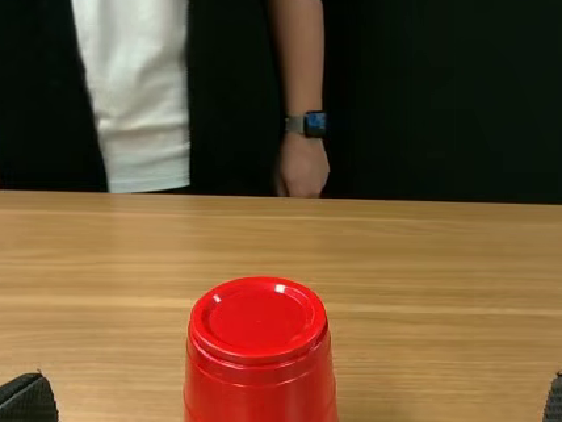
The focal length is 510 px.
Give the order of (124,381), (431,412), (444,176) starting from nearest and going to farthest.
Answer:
1. (431,412)
2. (124,381)
3. (444,176)

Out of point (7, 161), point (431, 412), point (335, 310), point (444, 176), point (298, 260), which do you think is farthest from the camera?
point (444, 176)

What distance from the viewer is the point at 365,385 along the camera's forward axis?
0.348 m

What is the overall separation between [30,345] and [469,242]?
425 millimetres

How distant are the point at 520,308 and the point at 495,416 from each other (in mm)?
136

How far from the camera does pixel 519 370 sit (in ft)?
1.184

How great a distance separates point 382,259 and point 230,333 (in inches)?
12.23

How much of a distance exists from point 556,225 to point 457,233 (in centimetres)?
12.5

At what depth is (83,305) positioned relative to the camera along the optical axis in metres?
0.434

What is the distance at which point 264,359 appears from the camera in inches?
8.12

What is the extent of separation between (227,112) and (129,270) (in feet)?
0.822

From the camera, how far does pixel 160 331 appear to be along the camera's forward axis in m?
0.402

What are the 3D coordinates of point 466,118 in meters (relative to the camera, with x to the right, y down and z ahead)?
(0.268, -0.133, 0.726)

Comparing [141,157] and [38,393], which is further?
[141,157]

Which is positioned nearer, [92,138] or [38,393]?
[38,393]

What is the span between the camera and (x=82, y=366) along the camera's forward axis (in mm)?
366

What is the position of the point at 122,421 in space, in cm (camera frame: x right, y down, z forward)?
(-9.9, 13.2, 32.0)

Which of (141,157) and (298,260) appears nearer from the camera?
(298,260)

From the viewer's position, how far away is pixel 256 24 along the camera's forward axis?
0.620 metres

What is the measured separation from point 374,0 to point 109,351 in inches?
21.78

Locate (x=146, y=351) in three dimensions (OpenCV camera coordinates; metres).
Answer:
(-0.100, 0.105, 0.381)

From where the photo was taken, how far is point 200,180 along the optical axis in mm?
679

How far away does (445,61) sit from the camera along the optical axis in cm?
70.2
